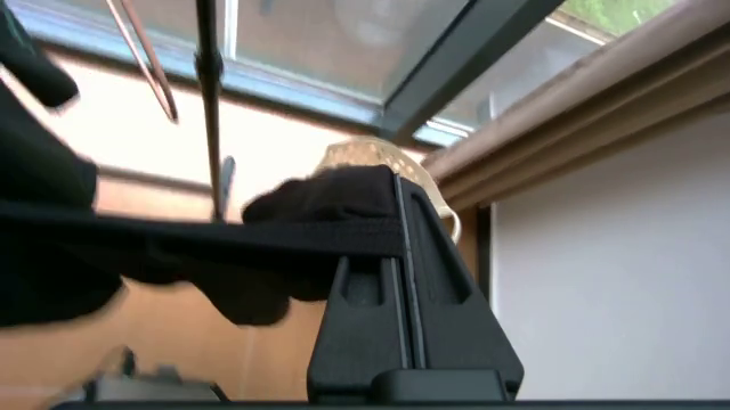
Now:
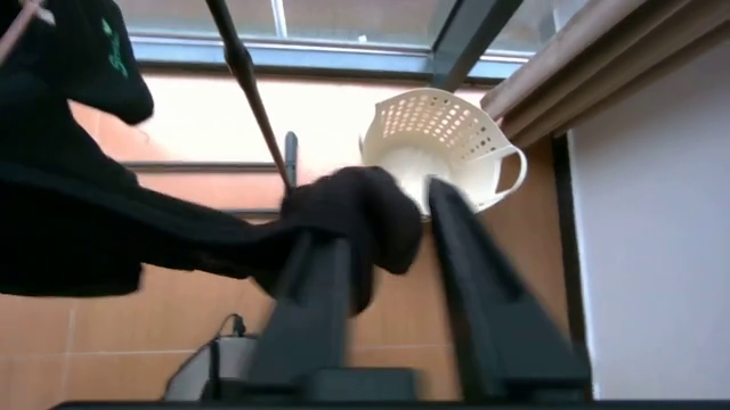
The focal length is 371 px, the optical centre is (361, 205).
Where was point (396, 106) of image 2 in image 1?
[345, 150]
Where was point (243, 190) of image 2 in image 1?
[163, 207]
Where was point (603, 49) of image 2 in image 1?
[536, 137]
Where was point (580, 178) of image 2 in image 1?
[499, 248]
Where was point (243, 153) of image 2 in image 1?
[172, 167]
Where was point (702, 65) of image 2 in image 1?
[606, 167]
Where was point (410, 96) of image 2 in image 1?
[359, 143]
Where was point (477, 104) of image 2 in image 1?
[418, 163]
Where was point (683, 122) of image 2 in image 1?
[589, 212]
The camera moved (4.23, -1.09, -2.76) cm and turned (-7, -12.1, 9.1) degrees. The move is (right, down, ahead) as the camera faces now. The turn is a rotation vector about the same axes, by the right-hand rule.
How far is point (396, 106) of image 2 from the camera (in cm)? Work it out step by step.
In image 1: (345, 150)
Lens distortion: small
With the camera's turn undone = (345, 150) rotated by (7, 12.1, -9.1) degrees = (412, 99)
Shift in x = 412 - 396 = 16 px
Pixels from centre = 412 - 361 = 51 px
Depth = (focal length × move right - pixels from centre × move ahead) / shift = (371 × 4.23 - 51 × (-2.76)) / 16 = (1569.33 - (-140.76)) / 16 = 1710.09 / 16 = 106.9 cm
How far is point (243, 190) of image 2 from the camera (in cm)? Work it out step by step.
In image 1: (163, 207)
Lens distortion: small
With the camera's turn undone = (163, 207) rotated by (7, 12.1, -9.1) degrees = (253, 186)
Shift in x = 253 - 243 = 10 px
Pixels from centre = 253 - 361 = -108 px
Depth = (focal length × move right - pixels from centre × move ahead) / shift = (371 × 4.23 - (-108) × (-2.76)) / 10 = (1569.33 - 298.08) / 10 = 1271.25 / 10 = 127.1 cm
